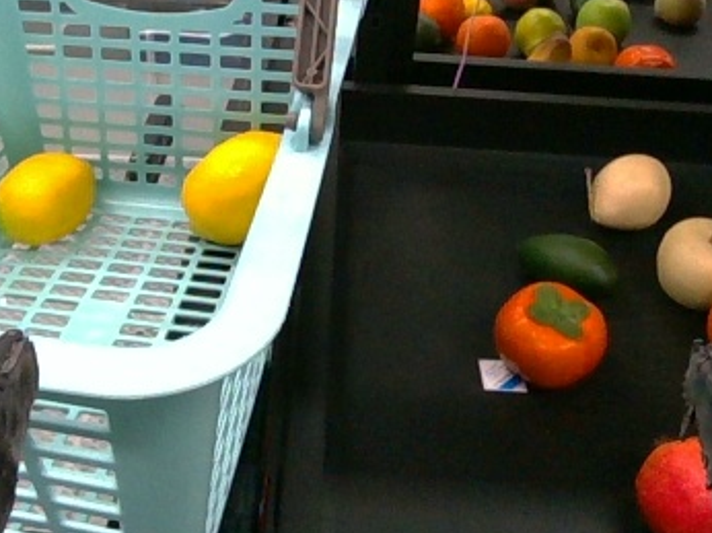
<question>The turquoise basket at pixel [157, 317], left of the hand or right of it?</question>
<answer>left</answer>
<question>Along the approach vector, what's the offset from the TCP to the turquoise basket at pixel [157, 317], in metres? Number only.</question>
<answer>0.311</answer>
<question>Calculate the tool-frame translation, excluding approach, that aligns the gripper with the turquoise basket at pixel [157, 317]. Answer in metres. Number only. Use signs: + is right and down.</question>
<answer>[-0.086, 0.242]</answer>
